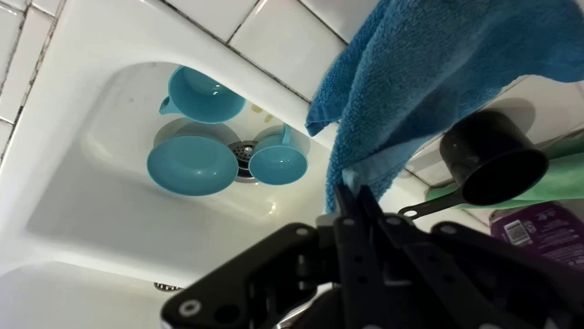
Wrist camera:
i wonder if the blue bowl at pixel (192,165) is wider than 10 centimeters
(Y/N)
Y
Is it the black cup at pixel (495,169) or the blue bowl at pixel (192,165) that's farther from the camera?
I think the blue bowl.
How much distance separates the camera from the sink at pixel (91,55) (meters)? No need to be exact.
Roughly 0.24 meters from the viewpoint.
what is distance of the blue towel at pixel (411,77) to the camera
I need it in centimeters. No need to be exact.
Somewhere near 18 centimeters.
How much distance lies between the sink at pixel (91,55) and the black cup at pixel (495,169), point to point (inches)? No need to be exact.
I'd say 14 inches.
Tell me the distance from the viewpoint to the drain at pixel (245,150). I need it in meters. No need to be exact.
Approximately 0.56 meters.
